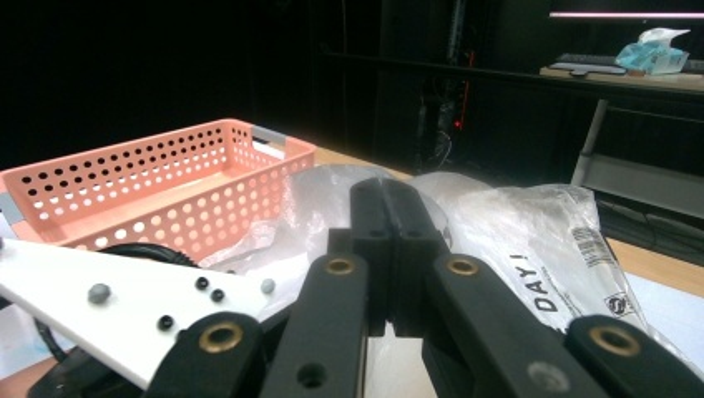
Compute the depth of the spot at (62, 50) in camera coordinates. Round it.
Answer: 90 cm.
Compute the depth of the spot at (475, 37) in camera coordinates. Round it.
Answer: 201 cm.
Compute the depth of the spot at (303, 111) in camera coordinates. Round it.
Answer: 162 cm.
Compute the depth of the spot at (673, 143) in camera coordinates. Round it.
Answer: 137 cm.
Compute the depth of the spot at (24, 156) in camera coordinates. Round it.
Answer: 91 cm.
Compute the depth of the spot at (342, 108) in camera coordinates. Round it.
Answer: 168 cm.
